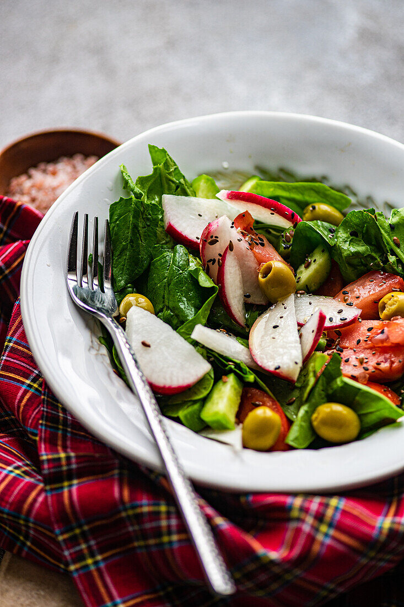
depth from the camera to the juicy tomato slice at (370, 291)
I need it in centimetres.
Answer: 36.4 centimetres.
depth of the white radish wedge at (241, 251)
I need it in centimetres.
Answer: 36.9 centimetres.
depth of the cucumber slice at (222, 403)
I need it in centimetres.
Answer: 32.5 centimetres.
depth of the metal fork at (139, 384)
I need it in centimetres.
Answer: 31.9 centimetres.
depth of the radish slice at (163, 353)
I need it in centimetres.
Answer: 33.6 centimetres.
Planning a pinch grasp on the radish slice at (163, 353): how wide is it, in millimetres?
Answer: 22 millimetres.
